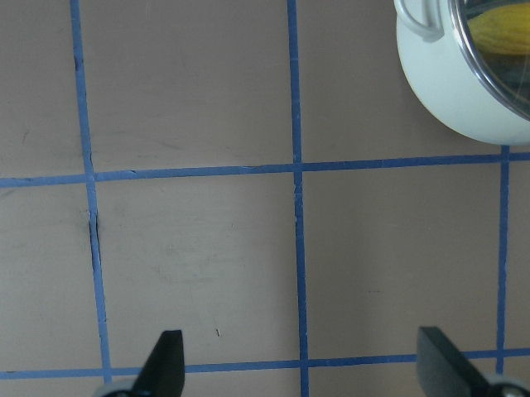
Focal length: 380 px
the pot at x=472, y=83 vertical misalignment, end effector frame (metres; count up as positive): 0.137
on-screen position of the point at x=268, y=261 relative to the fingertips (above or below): above
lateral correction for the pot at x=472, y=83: right
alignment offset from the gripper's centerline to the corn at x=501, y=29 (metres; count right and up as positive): 0.198, 0.191
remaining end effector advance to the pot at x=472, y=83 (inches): 6.6
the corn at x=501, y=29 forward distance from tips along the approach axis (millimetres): 202
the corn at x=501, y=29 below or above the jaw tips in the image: above
